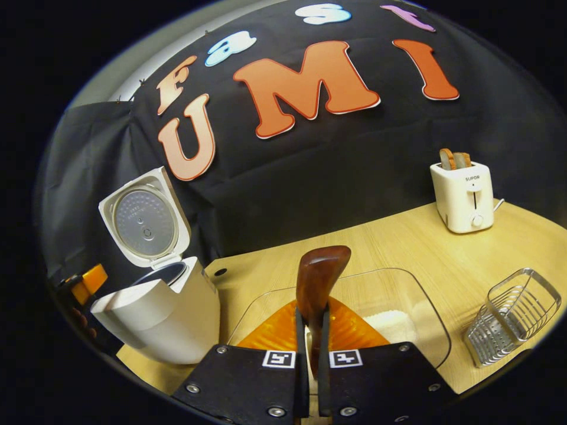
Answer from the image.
<question>How far off is the point at [203, 182] from whoever took this picture? Round it.</question>
<answer>65 centimeters</answer>
<question>What's the camera's distance to the point at [309, 275]? Round it.</question>
<answer>10 centimeters</answer>
<question>camera to the point at [335, 204] distance pls
Round it.</question>
<answer>57 centimeters</answer>
<question>Using depth, how far is the point at [306, 84] from the point at [335, 204]? Round it.</question>
<answer>43 centimeters</answer>
<question>Estimate the true distance between the point at [295, 315] and the point at [242, 216]. Round it.</question>
<answer>60 centimeters</answer>
